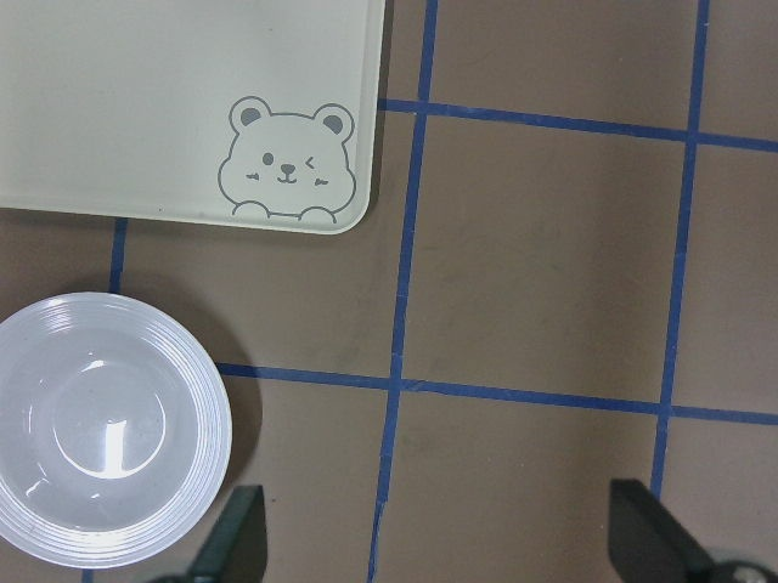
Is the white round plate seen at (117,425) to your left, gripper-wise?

yes

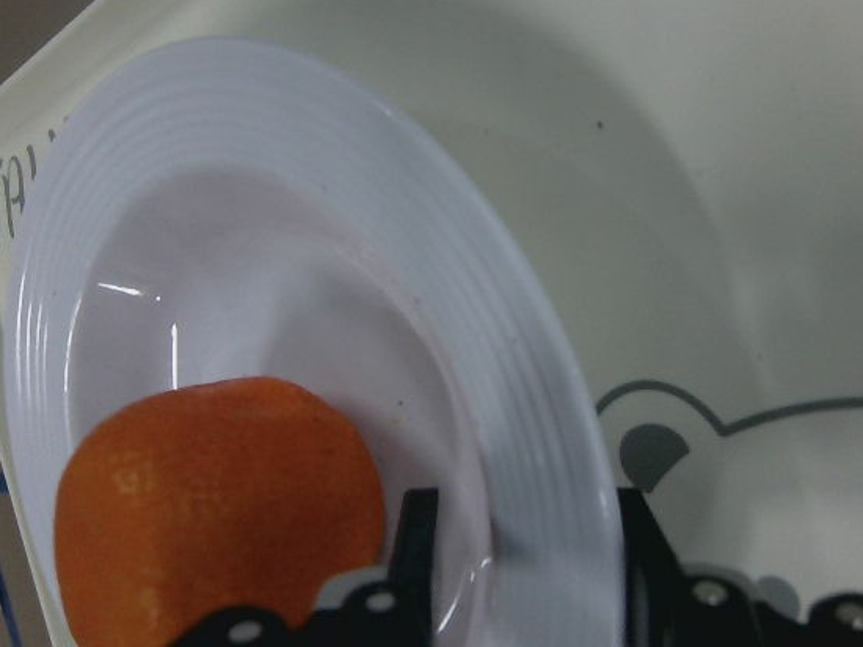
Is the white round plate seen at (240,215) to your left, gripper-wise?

yes

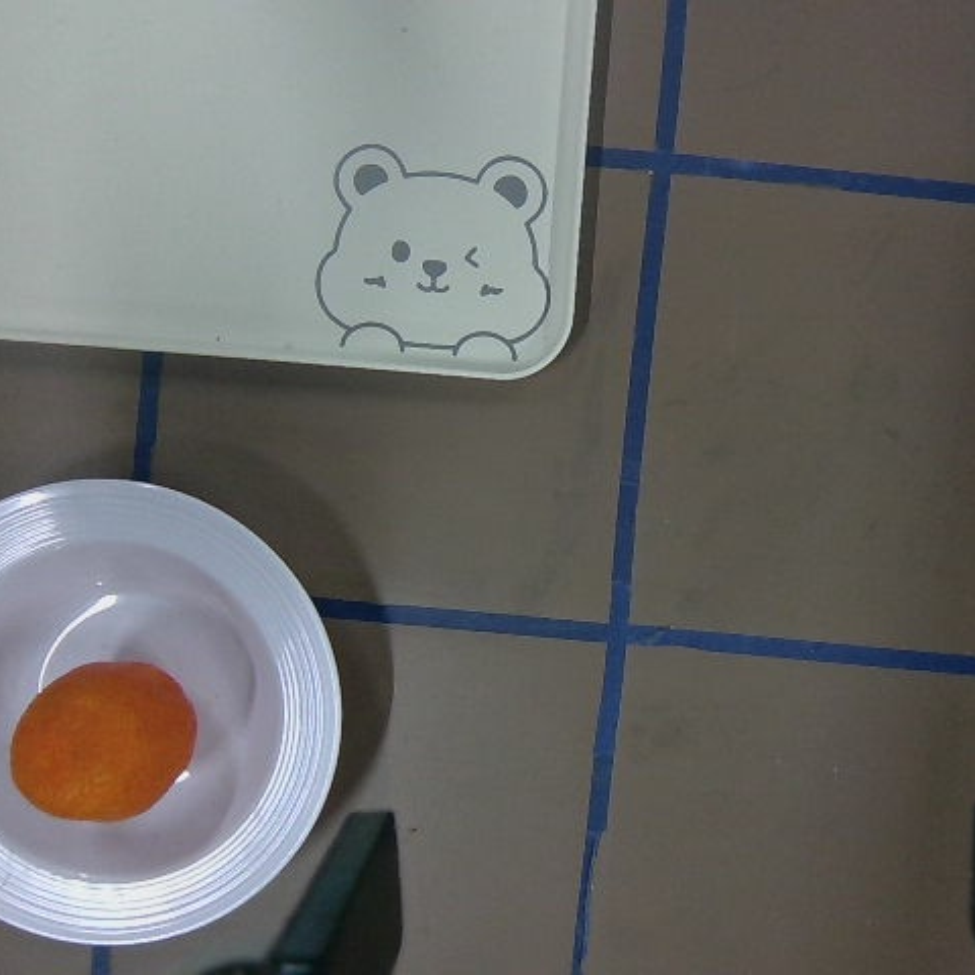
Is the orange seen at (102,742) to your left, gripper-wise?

yes

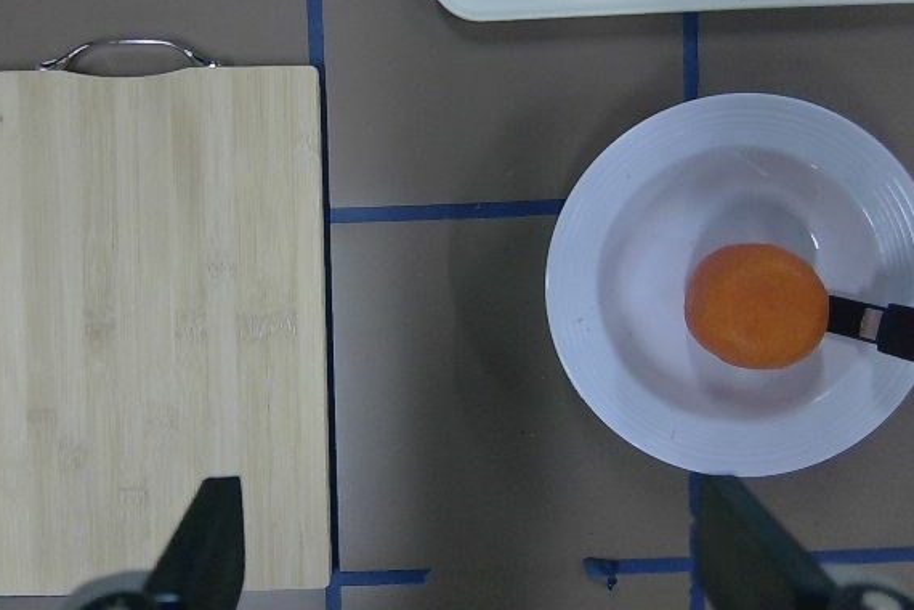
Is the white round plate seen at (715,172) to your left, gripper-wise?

no

